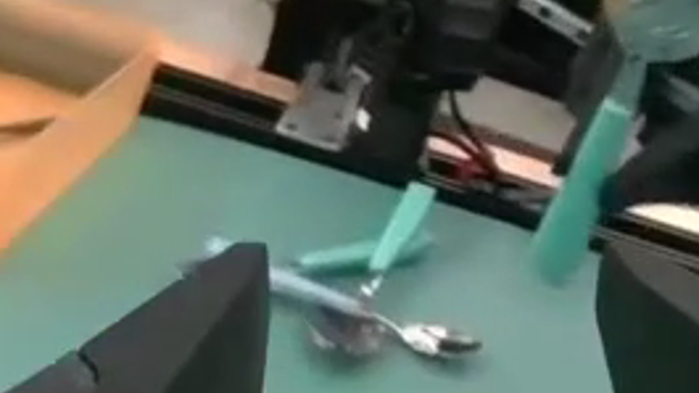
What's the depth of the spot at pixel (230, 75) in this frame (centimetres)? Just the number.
71.2
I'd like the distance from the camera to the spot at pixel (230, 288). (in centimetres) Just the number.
9.1
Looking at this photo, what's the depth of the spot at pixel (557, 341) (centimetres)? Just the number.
51.1
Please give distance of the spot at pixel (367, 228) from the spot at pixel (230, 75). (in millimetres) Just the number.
221
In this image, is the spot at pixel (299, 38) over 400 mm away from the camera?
Yes
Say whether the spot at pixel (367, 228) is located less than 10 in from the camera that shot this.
No
